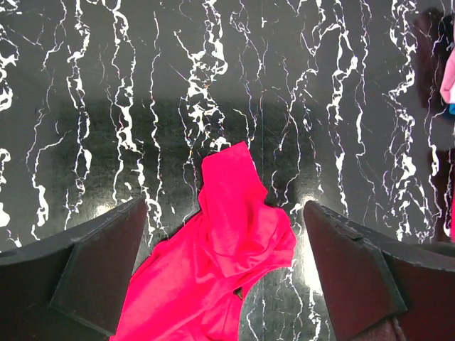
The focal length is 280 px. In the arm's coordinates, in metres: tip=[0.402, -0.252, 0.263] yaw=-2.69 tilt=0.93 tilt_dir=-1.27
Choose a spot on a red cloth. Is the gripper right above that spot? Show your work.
Red cloth: at (182, 298)
Going straight down, the gripper lands at: (191, 195)
Gap right in the image ≈ -0.011 m
Gap up in the image ≈ -0.133 m
Image right, in the arm's axes = (cos(yaw), sin(yaw)) = (cos(-2.69), sin(-2.69)) = (-0.900, -0.436)
Image up, in the arm's axes = (-sin(yaw), cos(yaw)) = (0.436, -0.900)
Move = gap right × image right + gap up × image up = -0.011 × (-0.900, -0.436) + (-0.133) × (0.436, -0.900) = (-0.048, 0.124) m
Target = tip + move = (0.402, -0.252) + (-0.048, 0.124) = (0.354, -0.128) m
Distance to move = √((-0.048)² + 0.124²) = 0.133 m
Lined up (within 0.02 m)? 0.133 ≥ 0.02, so no
